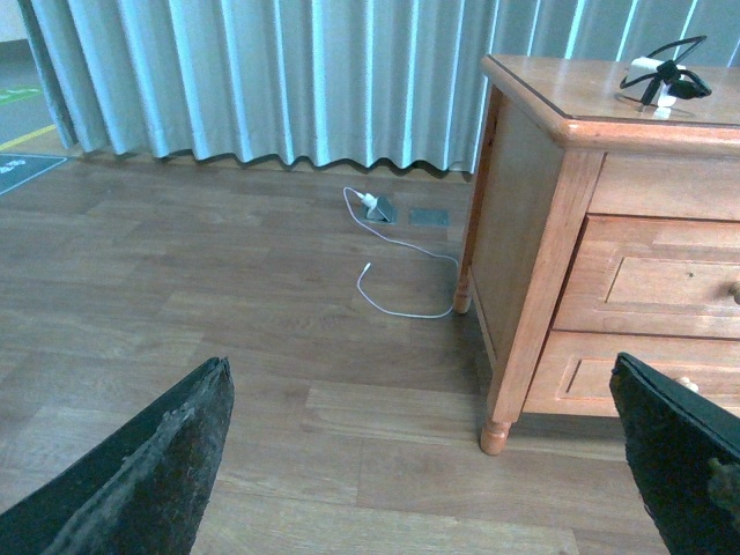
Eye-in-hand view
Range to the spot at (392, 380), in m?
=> 0.842 metres.
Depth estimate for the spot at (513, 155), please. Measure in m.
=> Approximately 0.595 metres.
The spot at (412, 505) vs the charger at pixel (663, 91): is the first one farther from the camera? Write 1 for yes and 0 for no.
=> 1
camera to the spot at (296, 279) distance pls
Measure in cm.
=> Approximately 109.7 centimetres.
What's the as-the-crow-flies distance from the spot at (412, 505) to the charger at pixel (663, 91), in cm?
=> Close to 57.7 centimetres.
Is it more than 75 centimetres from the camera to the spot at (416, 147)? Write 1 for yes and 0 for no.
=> 1
